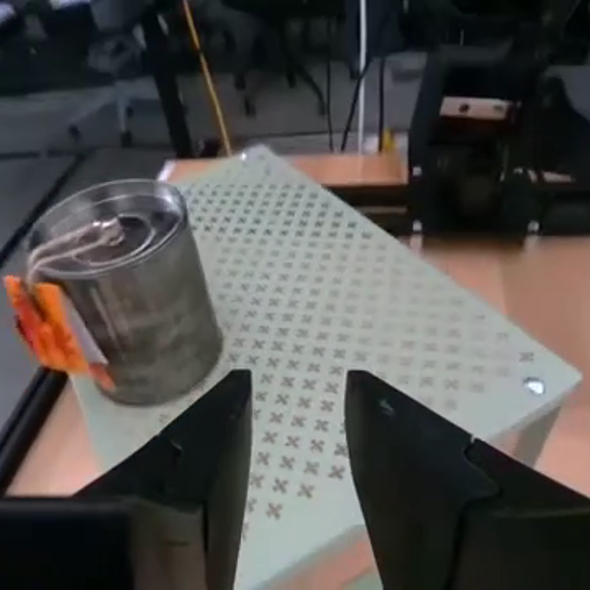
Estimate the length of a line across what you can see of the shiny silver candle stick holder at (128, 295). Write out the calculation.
Physical size ≈ 11.7 cm
Opposite edges: (91, 187), (151, 405)
Size in pixels = √((151 − 91)² + (405 − 187)²) = 226 px
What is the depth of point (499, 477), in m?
0.063
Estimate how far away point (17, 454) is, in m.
0.422
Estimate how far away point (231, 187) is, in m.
0.424
